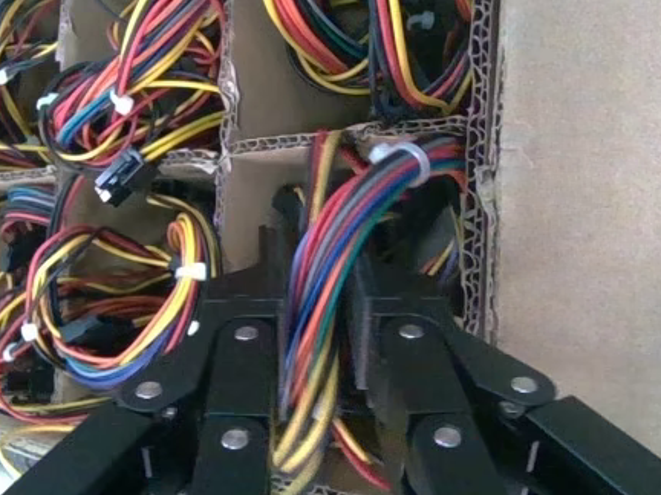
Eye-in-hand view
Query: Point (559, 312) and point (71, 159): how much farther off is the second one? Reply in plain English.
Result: 0.071 metres, approximately.
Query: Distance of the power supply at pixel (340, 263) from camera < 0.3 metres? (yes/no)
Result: Yes.
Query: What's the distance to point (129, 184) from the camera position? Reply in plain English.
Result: It's roughly 0.205 metres from the lens.
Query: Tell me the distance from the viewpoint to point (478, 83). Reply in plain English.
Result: It's 0.163 metres away.
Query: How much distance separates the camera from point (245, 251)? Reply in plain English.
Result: The camera is 0.206 metres from point (245, 251).
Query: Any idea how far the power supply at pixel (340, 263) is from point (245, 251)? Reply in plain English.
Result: The distance is about 0.061 metres.
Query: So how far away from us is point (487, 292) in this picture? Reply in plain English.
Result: I'd estimate 0.153 metres.
